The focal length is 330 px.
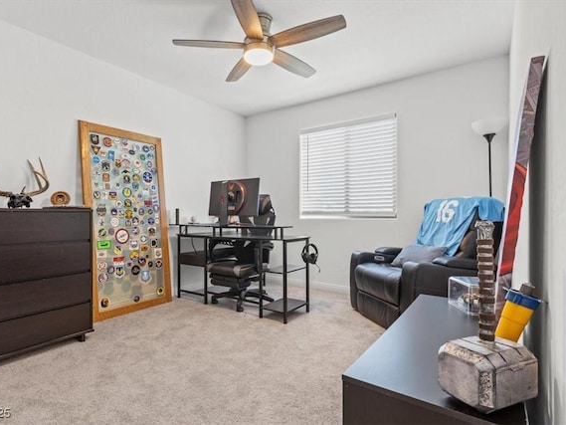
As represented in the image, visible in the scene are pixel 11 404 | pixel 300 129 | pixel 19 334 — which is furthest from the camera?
pixel 300 129

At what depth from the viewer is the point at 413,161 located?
3.76 m

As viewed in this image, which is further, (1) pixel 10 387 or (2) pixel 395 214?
(2) pixel 395 214

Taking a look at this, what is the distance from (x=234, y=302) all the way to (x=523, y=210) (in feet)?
9.88

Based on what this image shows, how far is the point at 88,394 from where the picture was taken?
5.94 ft

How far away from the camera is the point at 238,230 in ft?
13.2

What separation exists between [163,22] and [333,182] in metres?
2.64

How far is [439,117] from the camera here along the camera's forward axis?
359 cm

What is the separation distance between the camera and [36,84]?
283 cm

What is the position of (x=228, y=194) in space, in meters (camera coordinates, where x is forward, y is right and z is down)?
(3.44, -0.58, -0.19)

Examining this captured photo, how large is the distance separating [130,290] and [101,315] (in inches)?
15.0

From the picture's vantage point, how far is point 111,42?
2.94 metres

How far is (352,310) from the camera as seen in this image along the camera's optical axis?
343 centimetres

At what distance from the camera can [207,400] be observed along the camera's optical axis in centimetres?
177

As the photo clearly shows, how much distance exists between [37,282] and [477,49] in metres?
4.21

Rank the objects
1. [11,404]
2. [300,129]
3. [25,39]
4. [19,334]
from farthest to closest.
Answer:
[300,129], [25,39], [19,334], [11,404]

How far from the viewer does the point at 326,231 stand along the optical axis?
437 cm

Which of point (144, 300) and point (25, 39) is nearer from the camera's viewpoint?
point (25, 39)

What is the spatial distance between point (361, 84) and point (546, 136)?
326 cm

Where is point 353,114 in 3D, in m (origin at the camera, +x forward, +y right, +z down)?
(4.16, 0.88, -1.22)

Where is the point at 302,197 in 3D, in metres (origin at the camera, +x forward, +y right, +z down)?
(4.64, 0.28, -0.21)

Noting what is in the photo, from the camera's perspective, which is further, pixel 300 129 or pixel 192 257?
pixel 300 129

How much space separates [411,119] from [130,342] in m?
3.56
